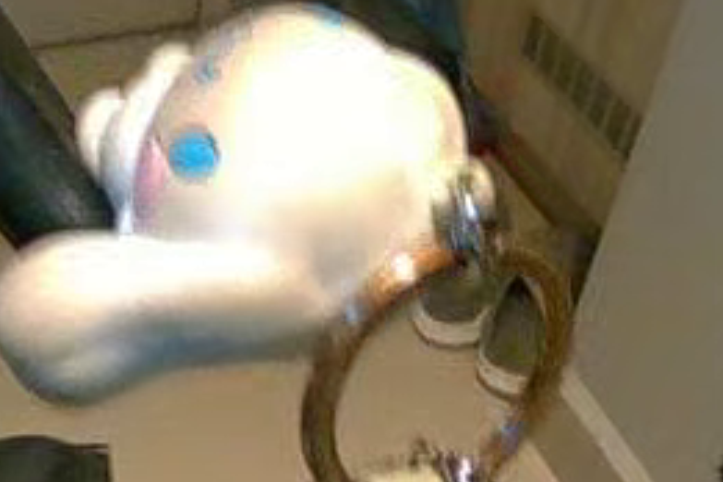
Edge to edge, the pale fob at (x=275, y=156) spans 3.1 centimeters.
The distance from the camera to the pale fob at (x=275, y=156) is 10.5 centimeters.
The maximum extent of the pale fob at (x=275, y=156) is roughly 5.1 centimeters.
